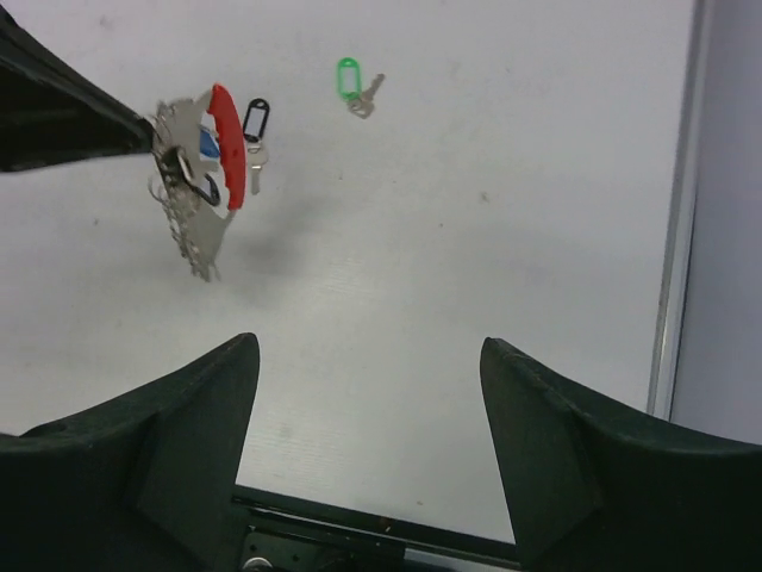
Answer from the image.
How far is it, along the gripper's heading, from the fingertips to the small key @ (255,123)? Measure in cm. 35.3
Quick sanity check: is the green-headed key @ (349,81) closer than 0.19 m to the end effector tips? Nope.
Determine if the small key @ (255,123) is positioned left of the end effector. Yep.
